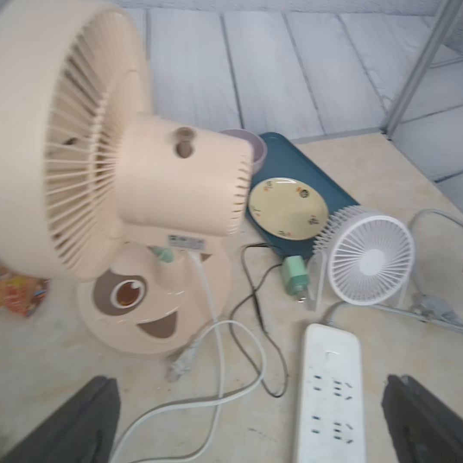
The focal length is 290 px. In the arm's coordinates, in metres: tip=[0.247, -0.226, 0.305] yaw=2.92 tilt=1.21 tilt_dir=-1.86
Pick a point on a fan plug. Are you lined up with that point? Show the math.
Fan plug: pixel (182, 359)
Going straight down, the gripper lands at: (194, 452)
Error right in the picture: about -0.022 m
Error up in the picture: about 0.084 m
Picture right, in the arm's axes = (cos(yaw), sin(yaw)) = (cos(2.92), sin(2.92)) = (-0.976, 0.220)
Picture up, in the arm's axes = (-sin(yaw), cos(yaw)) = (-0.220, -0.976)
Move = error right * picture right + error up * picture up = -0.022 * (-0.976, 0.220) + 0.084 * (-0.220, -0.976) = (0.003, -0.087) m
Goal = tip + move = (0.247, -0.226) + (0.003, -0.087) = (0.250, -0.313) m
Length of the move = sqrt(0.003^2 + (-0.087)^2) = 0.087 m
Lined up (within 0.02 m)? 0.087 >= 0.02, so no
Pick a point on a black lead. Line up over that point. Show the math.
Black lead: pixel (245, 267)
Going straight down, the gripper lands at: (194, 452)
Error right in the picture: about 0.060 m
Error up in the picture: about 0.210 m
Picture right, in the arm's axes = (cos(yaw), sin(yaw)) = (cos(2.92), sin(2.92)) = (-0.976, 0.220)
Picture up, in the arm's axes = (-sin(yaw), cos(yaw)) = (-0.220, -0.976)
Move = error right * picture right + error up * picture up = 0.060 * (-0.976, 0.220) + 0.210 * (-0.220, -0.976) = (-0.105, -0.192) m
Goal = tip + move = (0.247, -0.226) + (-0.105, -0.192) = (0.142, -0.418) m
Length of the move = sqrt((-0.105)^2 + (-0.192)^2) = 0.219 m
Already lined up (within 0.02 m)? 0.219 >= 0.02, so no
